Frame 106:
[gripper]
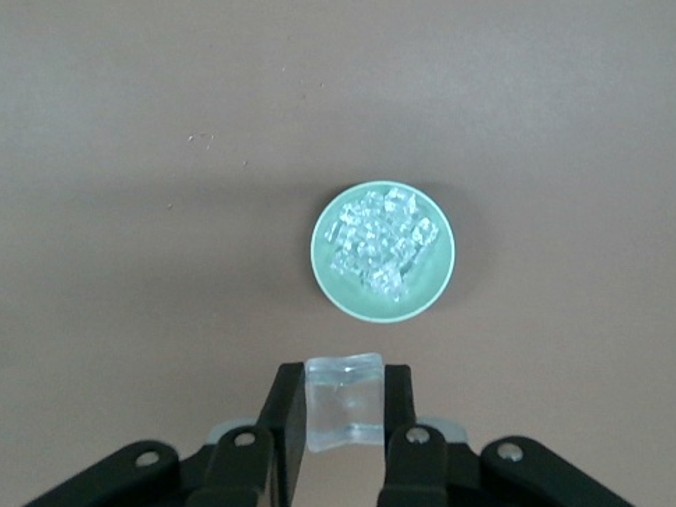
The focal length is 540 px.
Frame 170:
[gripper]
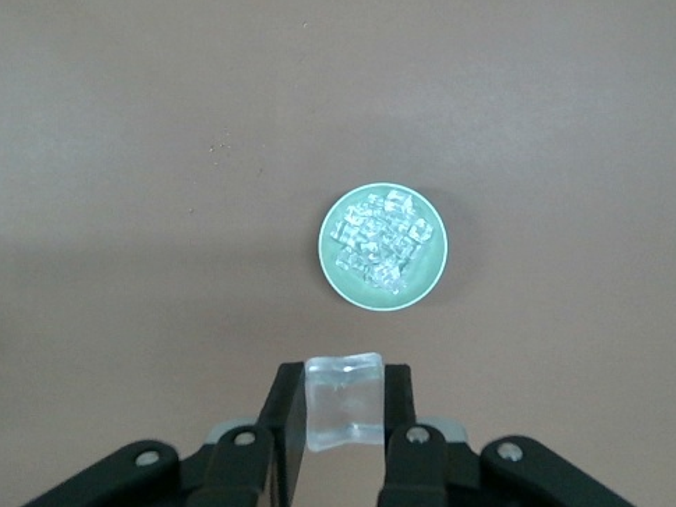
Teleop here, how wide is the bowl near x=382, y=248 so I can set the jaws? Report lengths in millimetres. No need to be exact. 141
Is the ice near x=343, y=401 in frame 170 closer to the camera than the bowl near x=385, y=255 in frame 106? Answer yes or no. Yes.
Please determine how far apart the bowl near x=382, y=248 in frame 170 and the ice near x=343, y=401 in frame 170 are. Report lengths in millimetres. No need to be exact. 443
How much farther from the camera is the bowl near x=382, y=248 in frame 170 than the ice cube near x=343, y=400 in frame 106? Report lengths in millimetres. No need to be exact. 440
